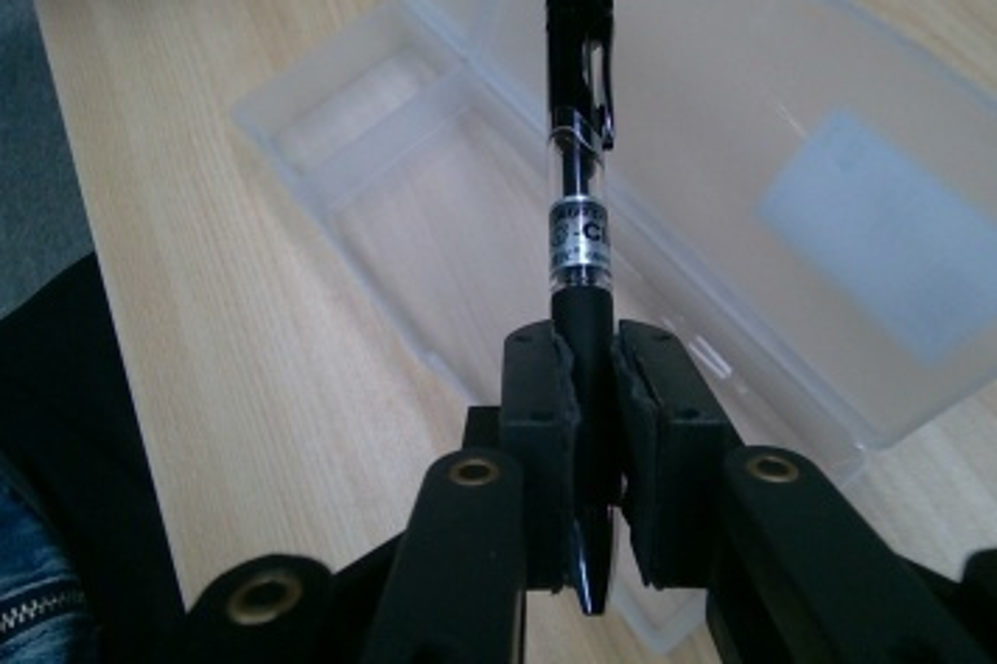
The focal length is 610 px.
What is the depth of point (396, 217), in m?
0.20
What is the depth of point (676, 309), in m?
0.18
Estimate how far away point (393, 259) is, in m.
0.20
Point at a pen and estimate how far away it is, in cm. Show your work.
Position in the image: (575, 96)
Edges: (553, 302), (612, 301)
Apparent size = sqrt((612 - 553)^2 + (302 - 301)^2) = 59 px
True size: about 1.1 cm
Depth = focal length * true size / apparent size = 610 * 1.1 / 59 = 11.4 cm
